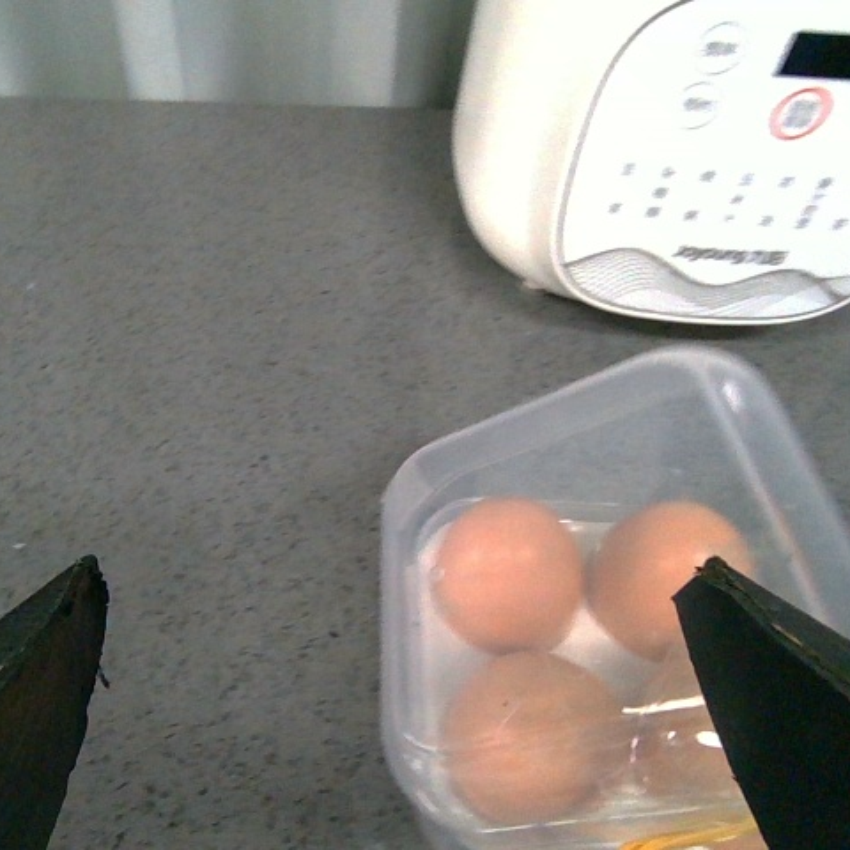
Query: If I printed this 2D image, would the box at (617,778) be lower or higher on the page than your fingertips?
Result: Lower.
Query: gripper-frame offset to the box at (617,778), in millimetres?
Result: Right 52 mm, then down 69 mm, then forward 16 mm.
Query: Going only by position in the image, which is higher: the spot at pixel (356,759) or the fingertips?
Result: The fingertips.
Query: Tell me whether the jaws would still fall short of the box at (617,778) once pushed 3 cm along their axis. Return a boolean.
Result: False
